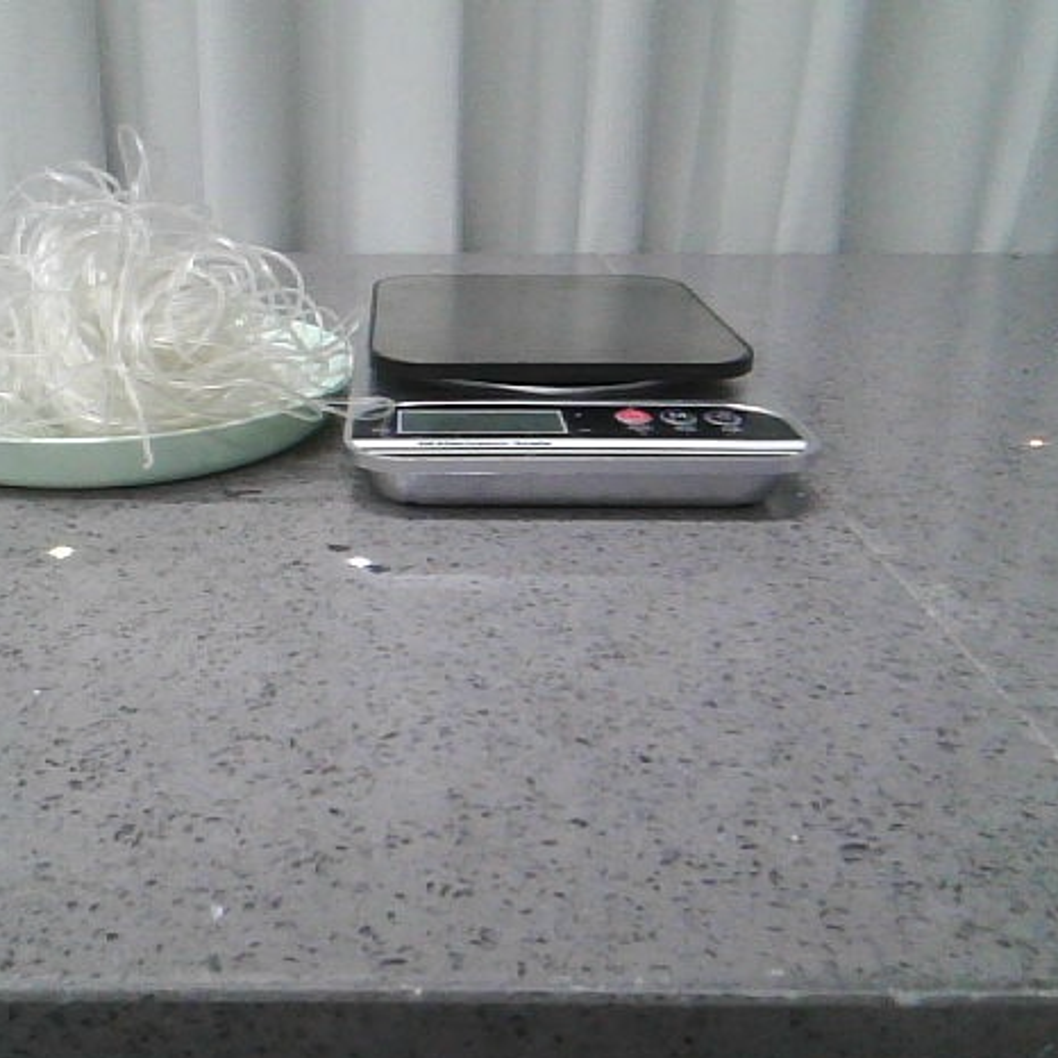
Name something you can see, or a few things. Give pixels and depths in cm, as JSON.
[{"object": "white vermicelli noodle bundle", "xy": [191, 318], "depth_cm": 34.9}, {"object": "white pleated curtain", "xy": [400, 137], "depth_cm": 74.3}, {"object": "black silver kitchen scale", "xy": [595, 389], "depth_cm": 38.5}]
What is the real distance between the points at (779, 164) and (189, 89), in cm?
41.7
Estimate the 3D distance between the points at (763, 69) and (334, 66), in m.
0.30
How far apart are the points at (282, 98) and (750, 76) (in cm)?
32.7
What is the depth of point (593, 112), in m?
0.73
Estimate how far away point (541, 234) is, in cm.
82.6
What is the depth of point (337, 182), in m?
0.82
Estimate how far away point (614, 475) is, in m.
0.33
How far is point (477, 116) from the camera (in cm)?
79.9
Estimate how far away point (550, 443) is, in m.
0.34
